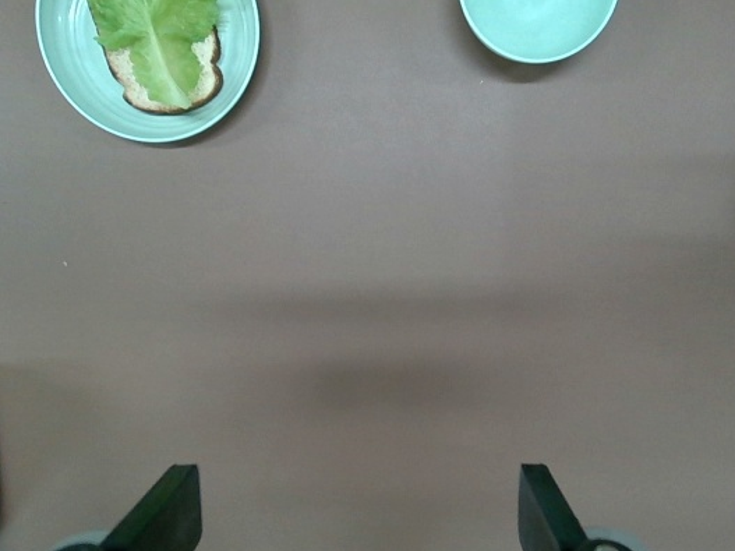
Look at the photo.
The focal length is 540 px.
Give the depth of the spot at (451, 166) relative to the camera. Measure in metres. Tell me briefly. About 0.515 meters from the camera.
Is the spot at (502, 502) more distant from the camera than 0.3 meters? yes
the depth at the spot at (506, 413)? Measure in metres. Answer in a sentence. I'd say 0.550 meters.
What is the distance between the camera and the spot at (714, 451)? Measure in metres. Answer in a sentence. That's 0.543 meters.
